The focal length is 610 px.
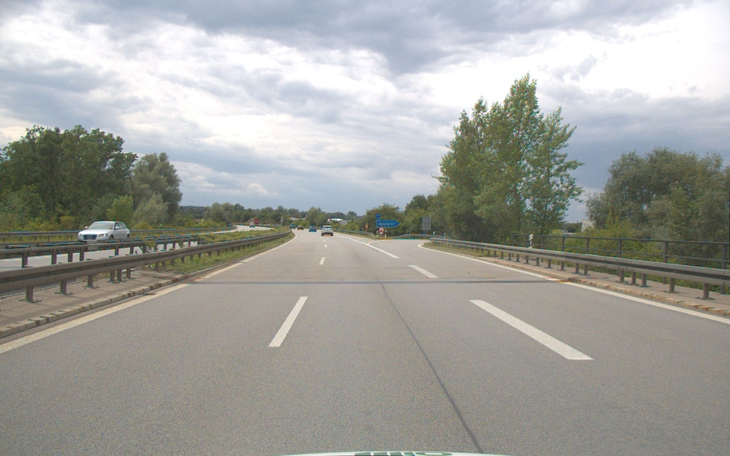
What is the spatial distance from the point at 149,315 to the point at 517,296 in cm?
791

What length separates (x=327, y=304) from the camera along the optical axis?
12.9 metres

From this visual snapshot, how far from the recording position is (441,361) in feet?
23.8

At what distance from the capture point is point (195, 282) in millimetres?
18048

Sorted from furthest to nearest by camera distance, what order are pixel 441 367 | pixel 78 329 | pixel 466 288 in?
pixel 466 288 > pixel 78 329 > pixel 441 367

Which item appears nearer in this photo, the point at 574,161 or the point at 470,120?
the point at 574,161

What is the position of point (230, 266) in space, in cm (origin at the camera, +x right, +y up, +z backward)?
(-578, -167, -2532)

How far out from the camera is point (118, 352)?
25.6ft

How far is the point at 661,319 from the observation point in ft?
34.6

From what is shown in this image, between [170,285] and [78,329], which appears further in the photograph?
[170,285]

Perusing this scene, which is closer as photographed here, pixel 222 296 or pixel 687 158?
pixel 222 296

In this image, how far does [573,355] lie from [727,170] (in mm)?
64357

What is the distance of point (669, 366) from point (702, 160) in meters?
65.3

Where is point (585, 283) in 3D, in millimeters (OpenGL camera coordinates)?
(5967, -1569, -17057)

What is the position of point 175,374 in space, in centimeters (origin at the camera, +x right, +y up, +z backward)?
(-212, -155, -667)

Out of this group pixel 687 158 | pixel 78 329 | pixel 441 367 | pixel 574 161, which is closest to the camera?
pixel 441 367

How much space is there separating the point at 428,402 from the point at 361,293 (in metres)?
9.32

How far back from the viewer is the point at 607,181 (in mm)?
73863

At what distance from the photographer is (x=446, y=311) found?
461 inches

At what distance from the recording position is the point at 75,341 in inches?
340

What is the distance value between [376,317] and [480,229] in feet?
128

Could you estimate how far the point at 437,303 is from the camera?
13067 mm

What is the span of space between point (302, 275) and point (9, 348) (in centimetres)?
1289
